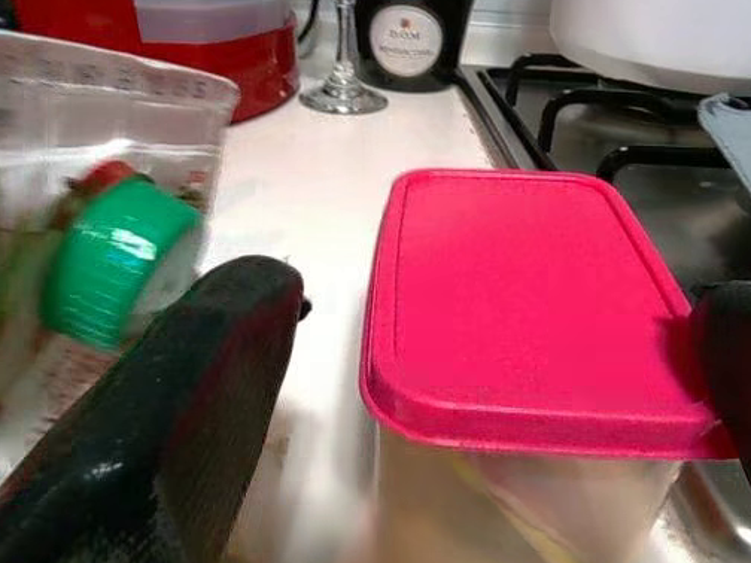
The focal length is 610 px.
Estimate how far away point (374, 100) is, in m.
0.450
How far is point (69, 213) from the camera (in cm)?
9.9
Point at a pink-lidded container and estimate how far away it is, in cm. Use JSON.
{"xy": [534, 385], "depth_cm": 9.7}
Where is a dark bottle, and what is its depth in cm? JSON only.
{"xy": [414, 8], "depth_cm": 45.1}
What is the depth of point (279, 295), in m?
0.087
